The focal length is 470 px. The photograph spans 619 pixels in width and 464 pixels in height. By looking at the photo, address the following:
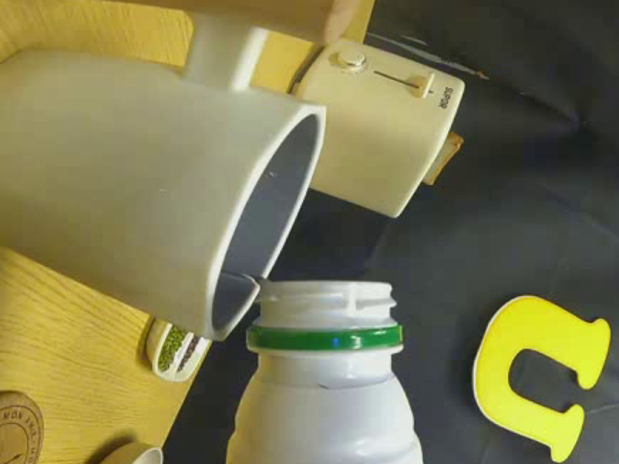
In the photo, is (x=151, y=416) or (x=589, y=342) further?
(x=589, y=342)

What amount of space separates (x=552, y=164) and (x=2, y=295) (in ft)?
3.090

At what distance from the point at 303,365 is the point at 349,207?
0.702m

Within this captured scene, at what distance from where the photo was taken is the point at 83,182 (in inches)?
3.27

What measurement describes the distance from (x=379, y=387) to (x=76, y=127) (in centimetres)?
9.0

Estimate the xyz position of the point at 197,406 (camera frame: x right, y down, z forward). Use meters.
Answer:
(-0.181, 0.304, 0.667)

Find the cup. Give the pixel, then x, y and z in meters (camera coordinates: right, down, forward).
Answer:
(134,184), at (-0.032, -0.011, 0.082)

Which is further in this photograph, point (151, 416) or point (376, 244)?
point (376, 244)

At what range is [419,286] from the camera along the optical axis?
2.464 ft

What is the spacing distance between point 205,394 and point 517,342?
53.7 centimetres

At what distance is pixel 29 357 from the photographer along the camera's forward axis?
164 mm

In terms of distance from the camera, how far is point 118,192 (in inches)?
3.23

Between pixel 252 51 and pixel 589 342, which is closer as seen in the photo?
pixel 252 51

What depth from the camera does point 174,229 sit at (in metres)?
0.081

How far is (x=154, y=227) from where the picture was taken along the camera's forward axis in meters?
0.081

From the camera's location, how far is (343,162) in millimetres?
486

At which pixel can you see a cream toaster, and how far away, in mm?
[380, 128], 435 mm

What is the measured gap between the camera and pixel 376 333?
3.87 inches

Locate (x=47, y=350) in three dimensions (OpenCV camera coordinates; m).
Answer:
(-0.117, 0.053, 0.178)
